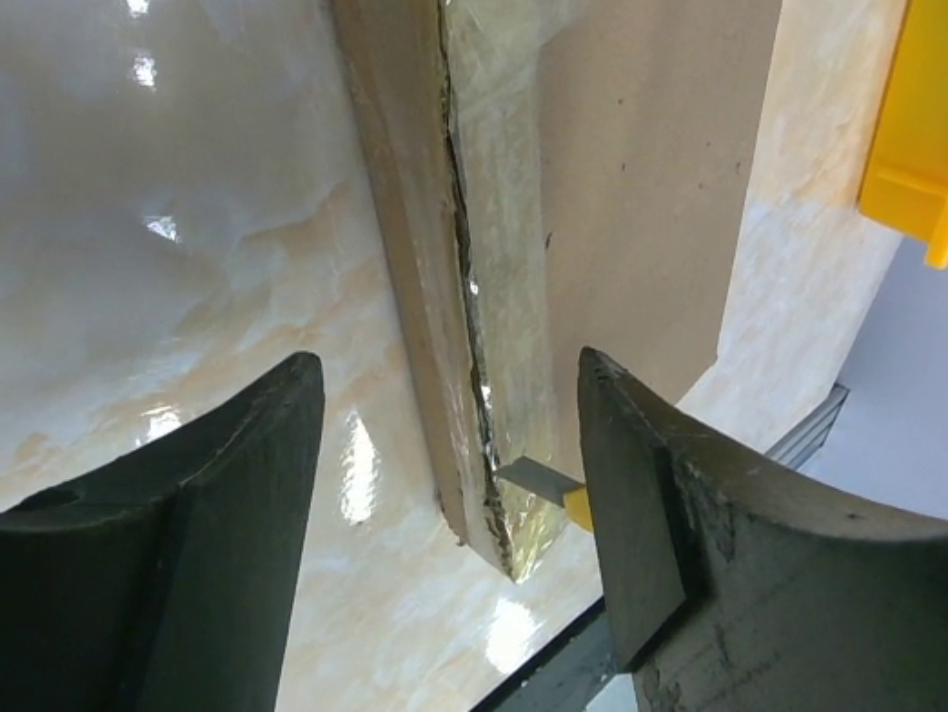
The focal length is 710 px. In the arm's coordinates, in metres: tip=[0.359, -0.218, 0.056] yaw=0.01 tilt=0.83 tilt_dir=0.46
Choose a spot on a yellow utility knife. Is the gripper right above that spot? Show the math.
Yellow utility knife: at (529, 474)
Going straight down, the gripper lands at: (334, 295)
Offset right in the image ≈ 0.031 m
Offset up in the image ≈ -0.056 m
Image right, in the arm's axes = (cos(yaw), sin(yaw)) = (cos(0.01), sin(0.01)) = (1.000, 0.010)
Image up, in the arm's axes = (-sin(yaw), cos(yaw)) = (-0.010, 1.000)
Move = offset right × image right + offset up × image up = 0.031 × (1.000, 0.010) + (-0.056) × (-0.010, 1.000) = (0.032, -0.056) m
New position = tip + move = (0.359, -0.218) + (0.032, -0.056) = (0.391, -0.274) m
Length of the move = √(0.032² + (-0.056)²) = 0.064 m
Lined up (within 0.02 m)? 0.064 ≥ 0.02, so no
